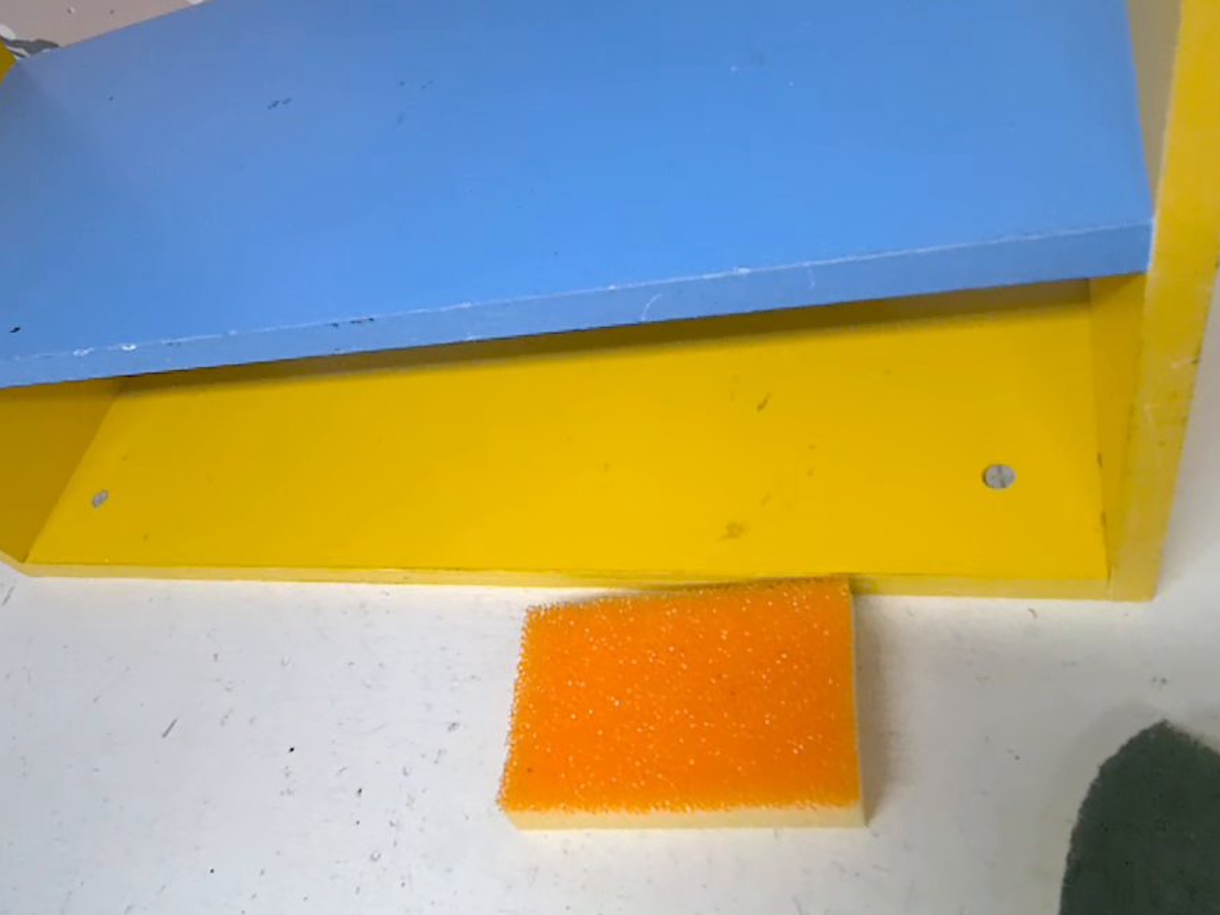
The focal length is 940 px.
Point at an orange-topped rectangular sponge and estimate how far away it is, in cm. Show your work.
Position in the image: (682, 700)
Opposite edges: (511, 719), (857, 701)
Size in the image = sqrt((857 - 511)**2 + (719 - 701)**2) = 346 px
Actual size ~ 11.4 cm
Depth = focal length * actual size / size in the image = 940 * 11.4 / 346 = 31.0 cm
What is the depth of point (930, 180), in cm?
20.6
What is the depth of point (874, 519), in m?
0.32
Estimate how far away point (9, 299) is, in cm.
33.7
